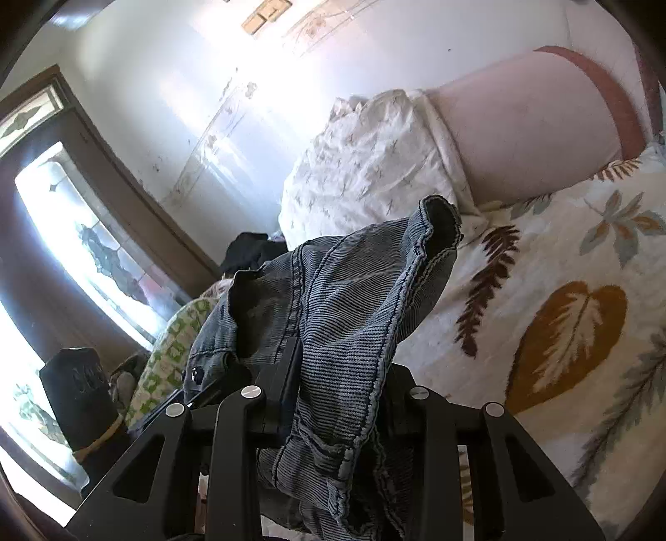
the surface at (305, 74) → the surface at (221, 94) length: 33.2 cm
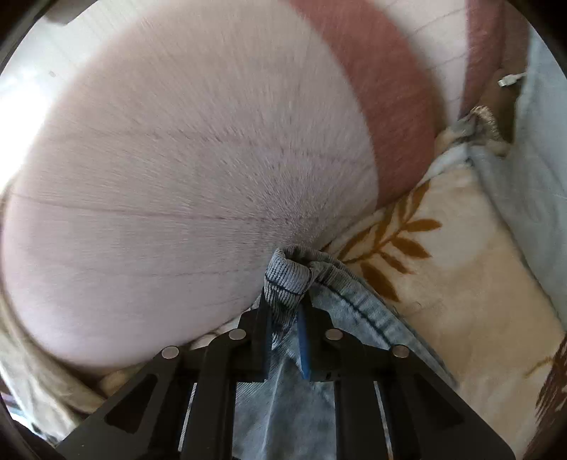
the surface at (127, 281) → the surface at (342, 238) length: 11.2 cm
